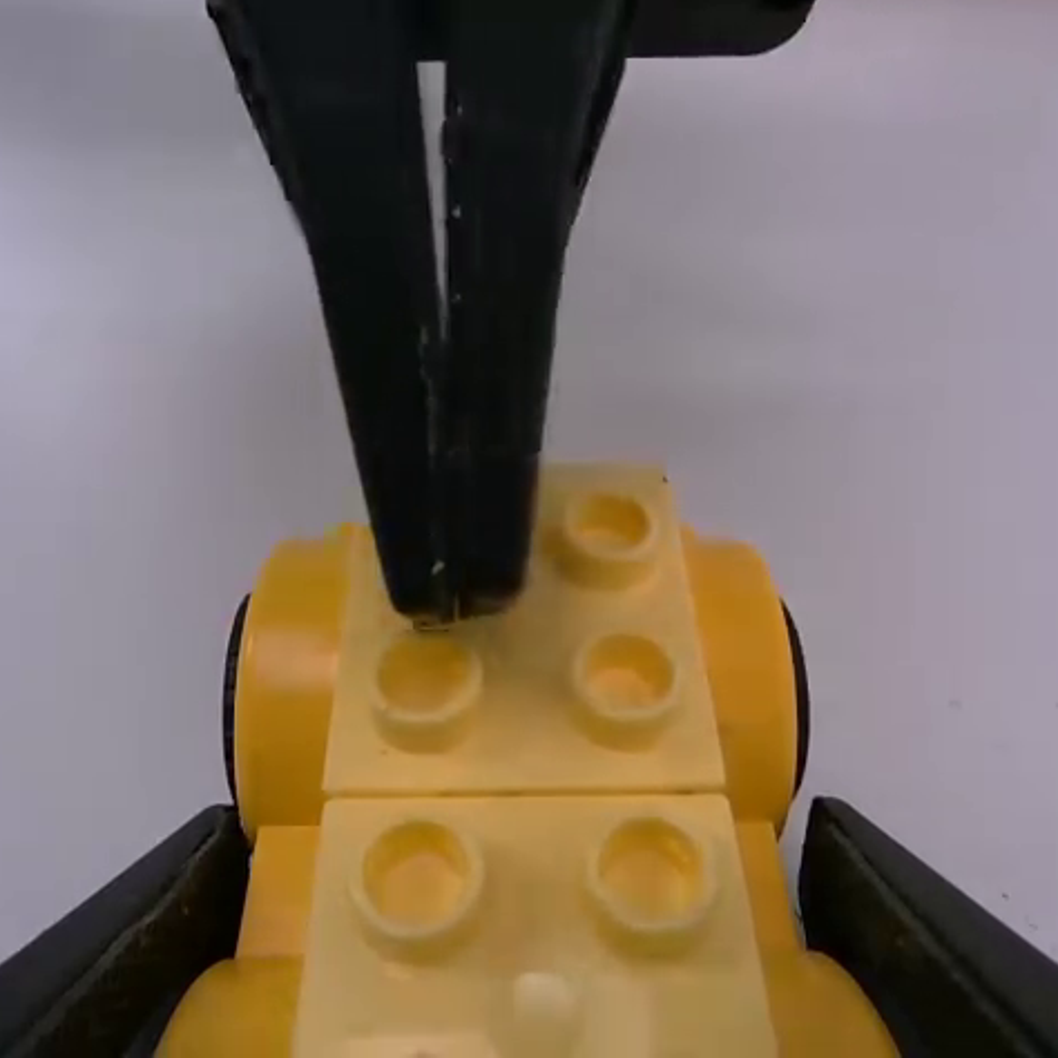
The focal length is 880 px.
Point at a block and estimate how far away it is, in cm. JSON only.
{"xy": [572, 690], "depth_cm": 7.6}
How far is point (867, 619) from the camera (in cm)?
13.2
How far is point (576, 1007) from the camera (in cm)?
6.1
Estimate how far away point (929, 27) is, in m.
0.308
